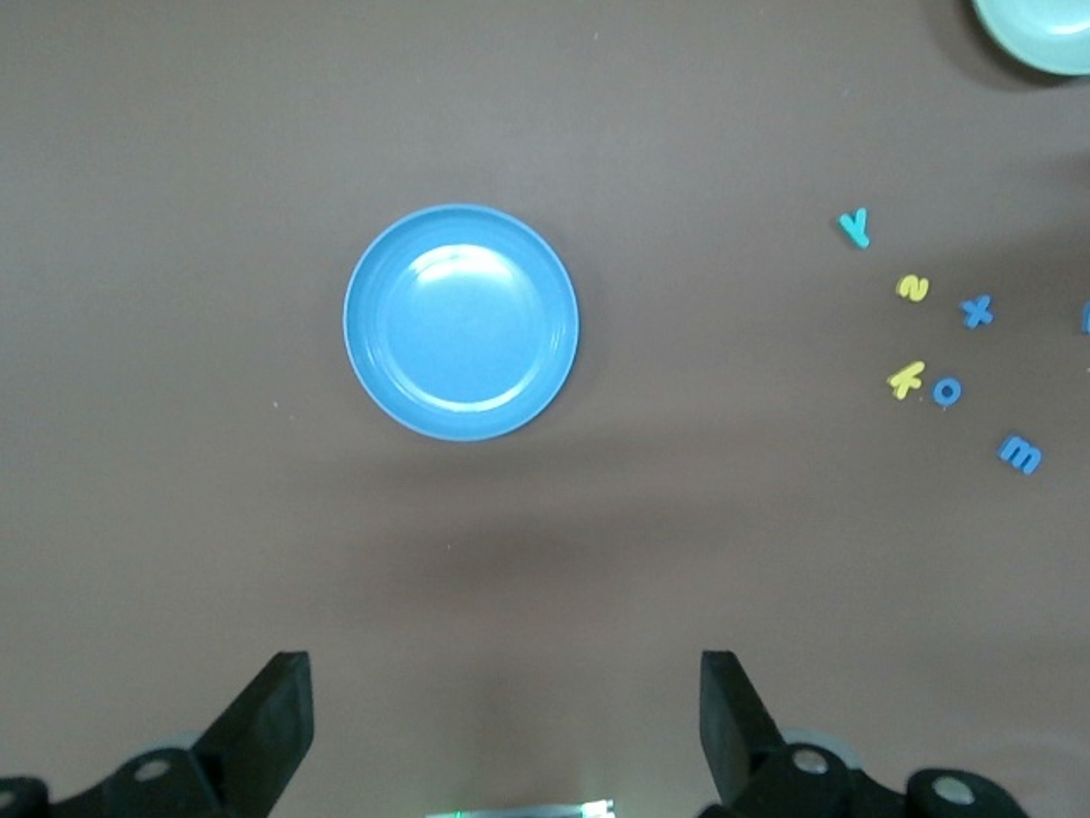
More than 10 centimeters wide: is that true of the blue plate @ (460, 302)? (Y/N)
Y
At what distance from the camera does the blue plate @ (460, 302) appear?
about 56.9 centimeters
